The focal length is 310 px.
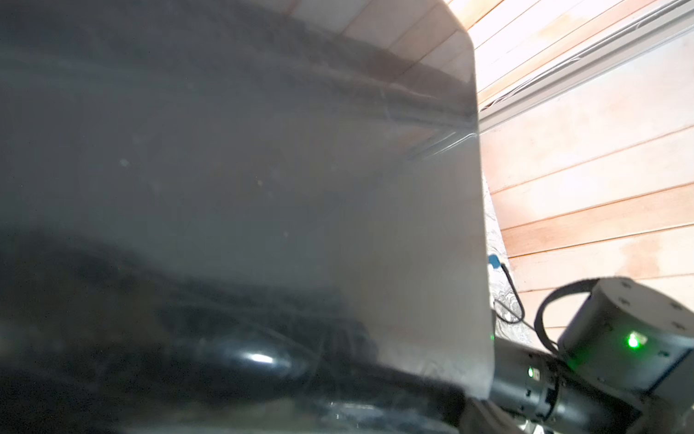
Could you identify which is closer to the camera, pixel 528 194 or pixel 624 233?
pixel 624 233

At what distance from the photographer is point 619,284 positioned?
23.6cm

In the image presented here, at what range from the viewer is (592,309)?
0.227 meters

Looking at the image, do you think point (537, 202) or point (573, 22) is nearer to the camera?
point (573, 22)

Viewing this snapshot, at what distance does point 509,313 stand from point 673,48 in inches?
16.56

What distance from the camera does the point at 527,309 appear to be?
649mm

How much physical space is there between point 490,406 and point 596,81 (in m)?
0.633

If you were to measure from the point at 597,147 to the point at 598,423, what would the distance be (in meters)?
0.468

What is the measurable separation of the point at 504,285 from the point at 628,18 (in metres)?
0.400

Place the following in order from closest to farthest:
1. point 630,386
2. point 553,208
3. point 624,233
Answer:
point 630,386, point 624,233, point 553,208

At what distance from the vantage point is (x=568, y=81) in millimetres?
558

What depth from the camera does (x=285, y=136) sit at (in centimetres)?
7.5

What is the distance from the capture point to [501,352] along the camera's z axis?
0.250 m

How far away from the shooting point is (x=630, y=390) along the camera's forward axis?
0.213 meters

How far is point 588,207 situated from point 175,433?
686 millimetres

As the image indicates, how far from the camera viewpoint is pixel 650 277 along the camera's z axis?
53.8 cm

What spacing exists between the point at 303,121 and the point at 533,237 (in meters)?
0.668

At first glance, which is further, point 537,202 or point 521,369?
point 537,202

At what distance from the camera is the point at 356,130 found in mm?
92

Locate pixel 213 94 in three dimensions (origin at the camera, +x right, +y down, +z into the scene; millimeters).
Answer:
(-29, -24, 65)

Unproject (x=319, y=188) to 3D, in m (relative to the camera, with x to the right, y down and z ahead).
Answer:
(-0.007, -0.007, 0.078)

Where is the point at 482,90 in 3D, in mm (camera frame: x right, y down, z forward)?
(223, -197, 557)

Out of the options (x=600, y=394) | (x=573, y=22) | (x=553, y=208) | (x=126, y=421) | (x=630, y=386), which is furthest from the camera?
(x=553, y=208)
